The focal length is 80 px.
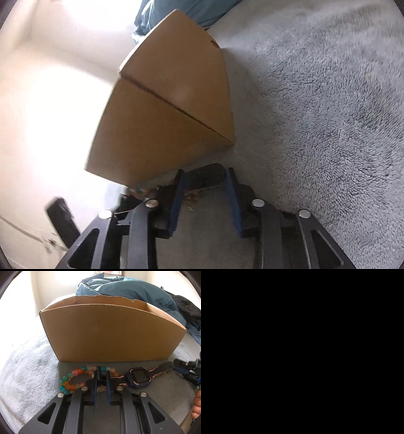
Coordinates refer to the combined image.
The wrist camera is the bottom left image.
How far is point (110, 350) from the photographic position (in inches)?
5.17

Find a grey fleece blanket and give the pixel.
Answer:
(25, 366)

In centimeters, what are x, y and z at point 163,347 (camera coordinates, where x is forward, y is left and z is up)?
(12.8, -13.8, 1.8)

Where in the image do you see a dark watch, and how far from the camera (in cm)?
(139, 379), 11.7 cm

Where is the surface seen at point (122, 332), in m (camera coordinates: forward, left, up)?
(0.103, -0.030, 0.032)

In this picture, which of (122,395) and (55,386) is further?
(55,386)

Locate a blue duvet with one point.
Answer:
(125,290)

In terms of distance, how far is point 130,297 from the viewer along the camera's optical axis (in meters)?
0.383

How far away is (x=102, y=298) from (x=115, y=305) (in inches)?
8.65

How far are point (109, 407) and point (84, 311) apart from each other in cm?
13.4

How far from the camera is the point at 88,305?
73 mm

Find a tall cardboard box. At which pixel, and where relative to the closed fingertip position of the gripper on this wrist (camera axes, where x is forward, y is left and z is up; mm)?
(110, 331), offset (-29, -14, 68)

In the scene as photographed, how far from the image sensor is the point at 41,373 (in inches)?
4.89

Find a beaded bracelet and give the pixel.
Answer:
[74,377]

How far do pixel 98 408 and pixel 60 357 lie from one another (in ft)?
0.382

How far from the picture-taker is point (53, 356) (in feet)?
0.519

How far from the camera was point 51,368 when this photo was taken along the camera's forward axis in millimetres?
136

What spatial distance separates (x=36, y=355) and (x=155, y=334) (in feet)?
0.896

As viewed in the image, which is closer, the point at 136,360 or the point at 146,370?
the point at 146,370

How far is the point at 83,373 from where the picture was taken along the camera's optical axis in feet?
0.446

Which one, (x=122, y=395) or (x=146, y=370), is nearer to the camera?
(x=122, y=395)

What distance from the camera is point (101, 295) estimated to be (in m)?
0.220
